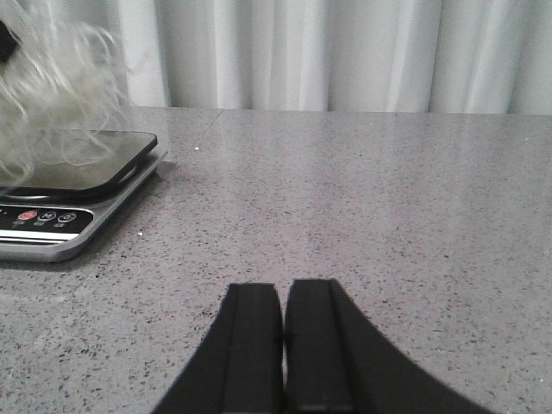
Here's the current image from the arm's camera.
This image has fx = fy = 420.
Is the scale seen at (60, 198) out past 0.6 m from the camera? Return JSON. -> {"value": false}
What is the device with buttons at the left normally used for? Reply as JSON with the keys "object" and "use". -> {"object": "digital scale", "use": "weighing things"}
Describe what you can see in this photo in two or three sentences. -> A speckled grey countertop stretches back to a white wall with vertical panels or folds. At the left edge is a black and silver digital scale, with a blurry, pale, wispy material over it. Two dark gripper fingers point into view at the bottom, and the rest of the counter is empty.
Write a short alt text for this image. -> Black gripper fingers over a mostly bare speckled counter, with a digital scale at the left edge.
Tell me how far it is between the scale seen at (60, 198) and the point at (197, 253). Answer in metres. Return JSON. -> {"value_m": 0.116}
